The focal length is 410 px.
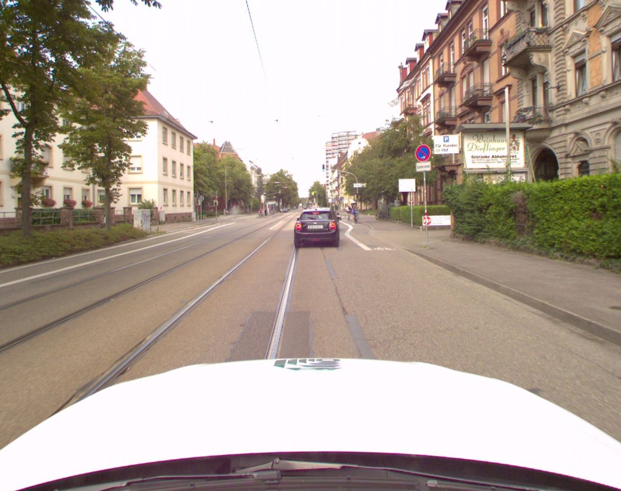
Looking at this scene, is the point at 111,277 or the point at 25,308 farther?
the point at 111,277

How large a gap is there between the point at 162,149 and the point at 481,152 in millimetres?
30968

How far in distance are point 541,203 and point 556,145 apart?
36.7 feet

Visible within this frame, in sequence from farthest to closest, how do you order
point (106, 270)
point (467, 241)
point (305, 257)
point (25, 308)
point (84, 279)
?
point (467, 241) > point (305, 257) > point (106, 270) > point (84, 279) > point (25, 308)

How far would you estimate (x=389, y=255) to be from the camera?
42.3ft

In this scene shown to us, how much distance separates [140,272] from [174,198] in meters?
34.8

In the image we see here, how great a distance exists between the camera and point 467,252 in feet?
40.7

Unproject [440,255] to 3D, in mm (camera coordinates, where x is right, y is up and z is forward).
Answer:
(3795, -247, 12048)

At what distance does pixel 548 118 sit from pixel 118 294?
20.5 m

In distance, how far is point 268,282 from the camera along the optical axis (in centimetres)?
832

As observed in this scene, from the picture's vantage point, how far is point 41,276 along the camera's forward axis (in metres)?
9.87

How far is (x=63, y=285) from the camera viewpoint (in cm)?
844

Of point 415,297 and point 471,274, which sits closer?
point 415,297

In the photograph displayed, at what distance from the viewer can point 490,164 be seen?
656 inches

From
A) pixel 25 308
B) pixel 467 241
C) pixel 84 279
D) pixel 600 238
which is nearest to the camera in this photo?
pixel 25 308

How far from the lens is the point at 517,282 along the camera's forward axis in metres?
7.72

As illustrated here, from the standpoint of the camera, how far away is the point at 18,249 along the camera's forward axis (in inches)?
487

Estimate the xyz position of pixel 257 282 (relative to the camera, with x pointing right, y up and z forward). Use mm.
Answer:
(-1095, -721, 8438)

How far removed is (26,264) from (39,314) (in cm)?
795

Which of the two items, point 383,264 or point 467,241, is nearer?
point 383,264

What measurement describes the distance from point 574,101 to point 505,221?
31.6 ft

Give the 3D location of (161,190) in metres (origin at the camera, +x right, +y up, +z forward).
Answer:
(-14.29, 5.23, 38.28)

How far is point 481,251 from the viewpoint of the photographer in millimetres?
12466
